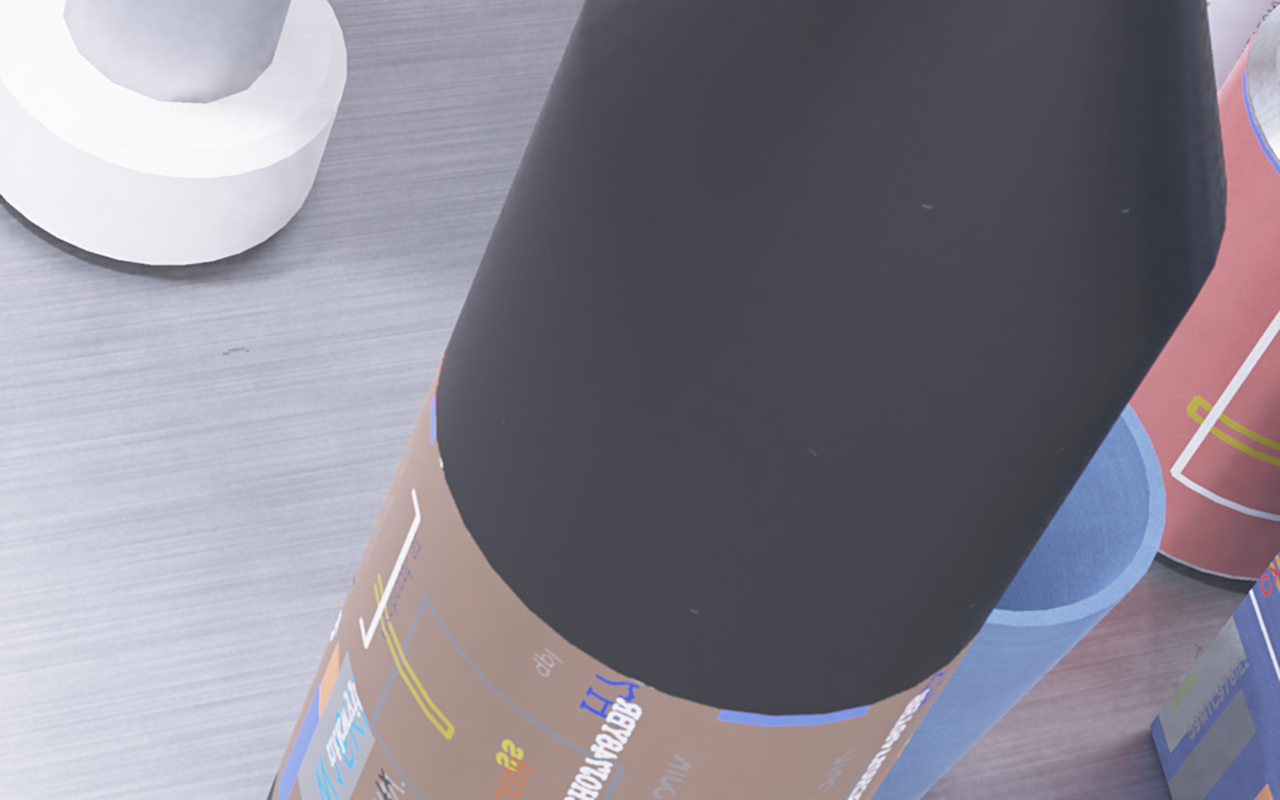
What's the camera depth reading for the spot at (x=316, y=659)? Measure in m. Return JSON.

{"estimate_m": 0.661}

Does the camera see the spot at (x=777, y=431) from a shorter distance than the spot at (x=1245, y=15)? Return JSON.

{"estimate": true}

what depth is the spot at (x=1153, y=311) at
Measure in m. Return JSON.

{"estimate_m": 0.442}

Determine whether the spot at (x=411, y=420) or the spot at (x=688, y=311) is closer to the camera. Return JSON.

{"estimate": "spot at (x=688, y=311)"}

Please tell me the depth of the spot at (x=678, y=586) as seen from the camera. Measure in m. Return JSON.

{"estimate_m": 0.469}

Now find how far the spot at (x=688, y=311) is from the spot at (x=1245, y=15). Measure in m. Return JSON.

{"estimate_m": 0.322}

